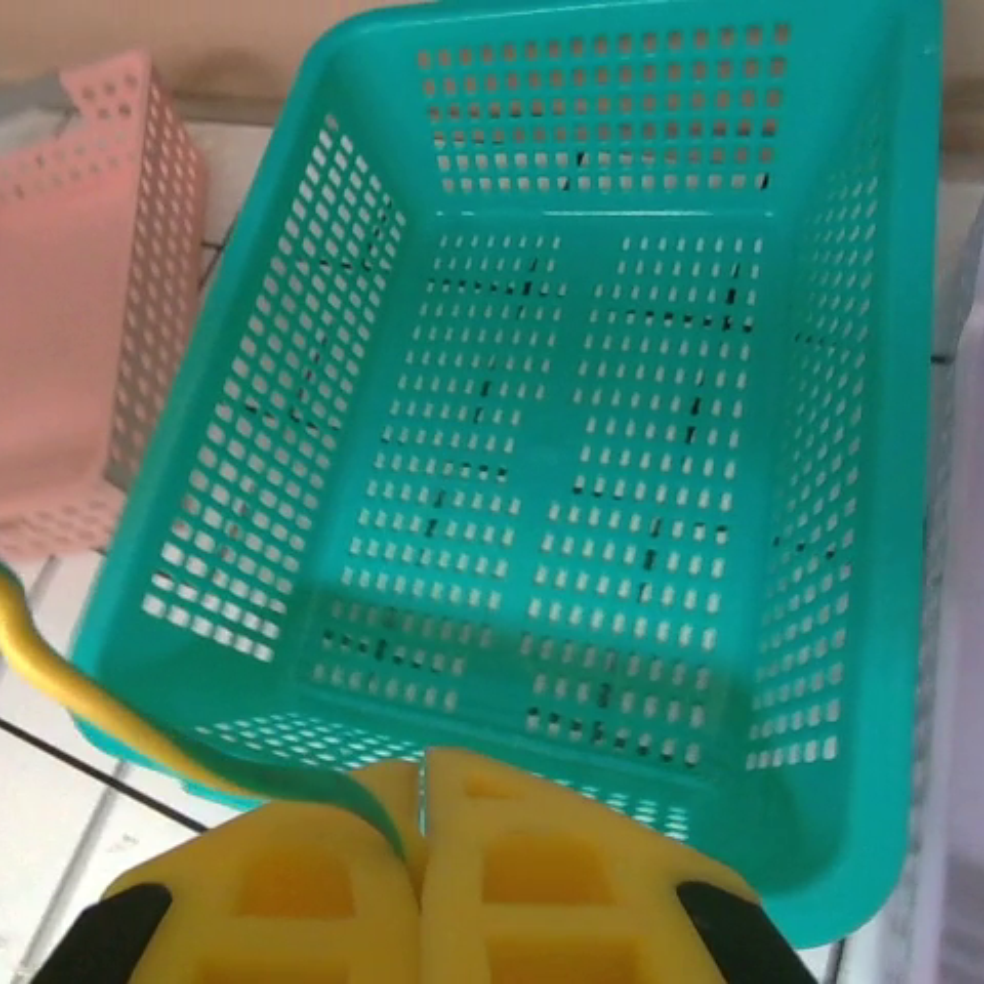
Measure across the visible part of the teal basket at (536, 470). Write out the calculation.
Real span ≈ 27.1 cm
Edges: (228, 252), (921, 493)
Span in pixels = sqrt((921 - 228)^2 + (493 - 252)^2) = 734 px
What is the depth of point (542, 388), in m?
0.39
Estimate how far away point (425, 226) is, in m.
0.45
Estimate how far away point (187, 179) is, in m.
0.49
